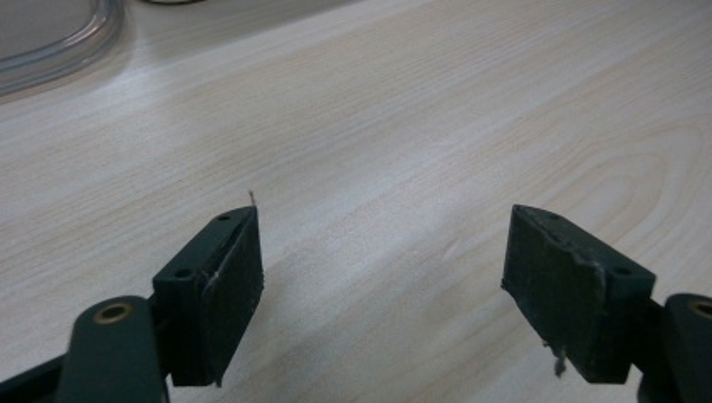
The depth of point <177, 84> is 0.14 m.
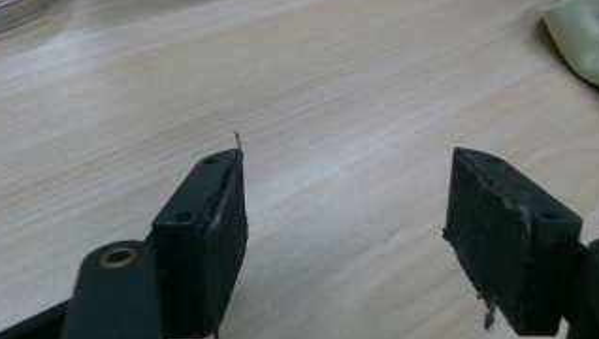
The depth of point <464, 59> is 0.18 m.
